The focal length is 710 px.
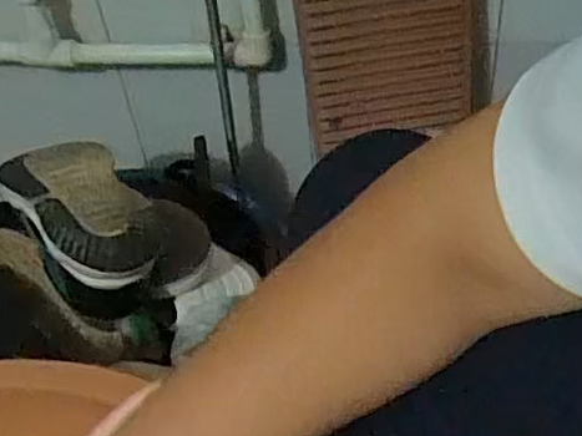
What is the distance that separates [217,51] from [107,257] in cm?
38.2

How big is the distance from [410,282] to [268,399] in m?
0.083

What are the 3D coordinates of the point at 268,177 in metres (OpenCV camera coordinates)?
(-0.030, -0.059, 1.045)

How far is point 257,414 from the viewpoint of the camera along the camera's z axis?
322mm

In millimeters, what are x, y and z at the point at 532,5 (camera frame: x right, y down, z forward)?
(288, -252, 822)

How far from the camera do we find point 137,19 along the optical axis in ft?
3.127

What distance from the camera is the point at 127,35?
96.7 cm

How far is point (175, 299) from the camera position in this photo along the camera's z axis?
74.9cm

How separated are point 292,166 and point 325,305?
732mm

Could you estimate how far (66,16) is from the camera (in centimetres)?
93.3

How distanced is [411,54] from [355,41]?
7.0 cm

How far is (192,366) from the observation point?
337 millimetres

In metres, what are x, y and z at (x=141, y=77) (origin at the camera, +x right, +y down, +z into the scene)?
(-0.196, -0.187, 0.975)

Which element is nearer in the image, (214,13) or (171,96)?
(214,13)

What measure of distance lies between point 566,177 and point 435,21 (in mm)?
598

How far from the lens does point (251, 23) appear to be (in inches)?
35.52

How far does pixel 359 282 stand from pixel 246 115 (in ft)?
2.284

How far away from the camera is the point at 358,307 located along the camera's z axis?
0.316m

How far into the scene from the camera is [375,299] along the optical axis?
315 millimetres
